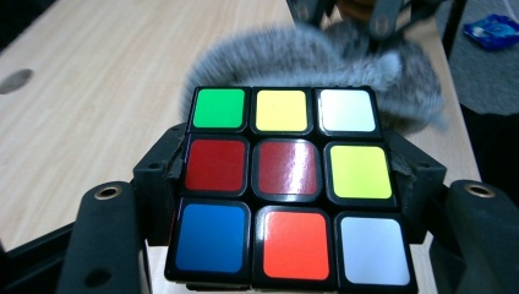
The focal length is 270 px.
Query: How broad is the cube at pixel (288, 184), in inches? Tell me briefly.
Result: A gripper closing on the cube at pixel (288, 184) needs an opening of about 0.8 inches.
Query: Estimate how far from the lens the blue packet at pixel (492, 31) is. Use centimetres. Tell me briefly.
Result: The z-distance from the camera to the blue packet at pixel (492, 31) is 108.4 centimetres.
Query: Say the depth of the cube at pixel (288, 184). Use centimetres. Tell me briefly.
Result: The cube at pixel (288, 184) lies at roughly 7.5 centimetres from the camera.
